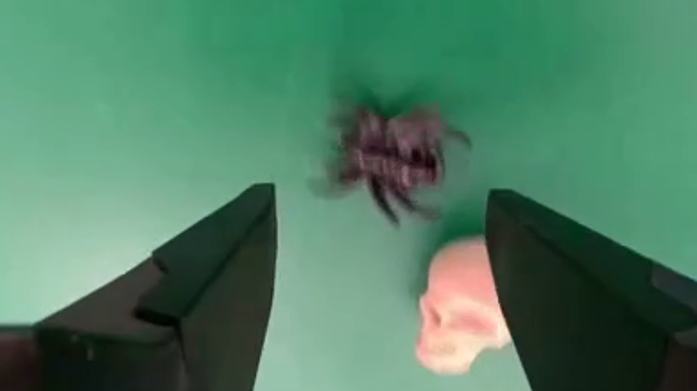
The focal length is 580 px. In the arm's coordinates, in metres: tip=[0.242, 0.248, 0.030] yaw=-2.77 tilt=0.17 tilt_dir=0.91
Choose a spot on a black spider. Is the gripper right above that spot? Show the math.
Black spider: pixel (389, 151)
Spot straight below the gripper: (394, 165)
Gap right in the image ≈ -0.001 m
Gap up in the image ≈ 0.003 m
Image right, in the arm's axes = (cos(yaw), sin(yaw)) = (cos(-2.77), sin(-2.77)) = (-0.932, -0.363)
Image up, in the arm's axes = (-sin(yaw), cos(yaw)) = (0.363, -0.932)
Move = gap right × image right + gap up × image up = -0.001 × (-0.932, -0.363) + 0.003 × (0.363, -0.932) = (0.002, -0.002) m
Target = tip + move = (0.242, 0.248) + (0.002, -0.002) = (0.244, 0.246) m
Length of the move = √(0.002² + (-0.002)²) = 0.003 m
Lined up (within 0.02 m)? 0.003 < 0.02, so yes
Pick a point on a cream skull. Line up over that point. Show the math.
Cream skull: pixel (457, 304)
Spot straight below the gripper: (394, 165)
Gap right in the image ≈ 0.015 m
Gap up in the image ≈ -0.025 m
Image right, in the arm's axes = (cos(yaw), sin(yaw)) = (cos(-2.77), sin(-2.77)) = (-0.932, -0.363)
Image up, in the arm's axes = (-sin(yaw), cos(yaw)) = (0.363, -0.932)
Move = gap right × image right + gap up × image up = 0.015 × (-0.932, -0.363) + (-0.025) × (0.363, -0.932) = (-0.023, 0.018) m
Target = tip + move = (0.242, 0.248) + (-0.023, 0.018) = (0.219, 0.266) m
Length of the move = √((-0.023)² + 0.018²) = 0.029 m
Already lined up (within 0.02 m)? 0.029 ≥ 0.02, so no
